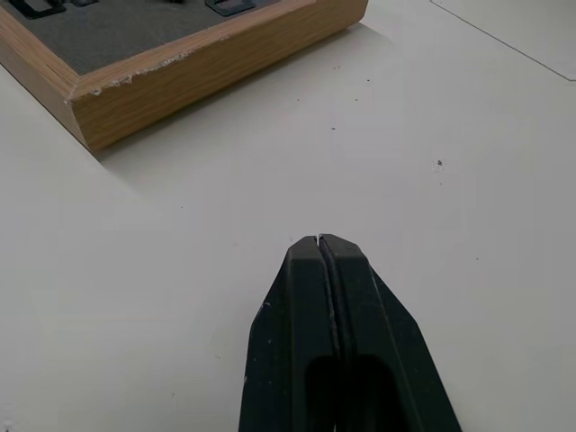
The point at (x=147, y=129) vs the point at (x=307, y=14), which is nearer the lens?
Answer: the point at (x=147, y=129)
Please tell me the depth of the point at (x=225, y=76) as seen from the camera. A rough figure will do.
Answer: approx. 17 centimetres
How far is the point at (x=42, y=42) from where the picture was taken? A rough figure will do.
Answer: approx. 16 centimetres
How far does the point at (x=227, y=120) sit from the point at (x=225, y=76)? A rough figure will do.
Answer: approx. 2 centimetres
Tell me the distance from the viewpoint to the point at (x=227, y=120). A rough figure will do.
Answer: approx. 17 centimetres
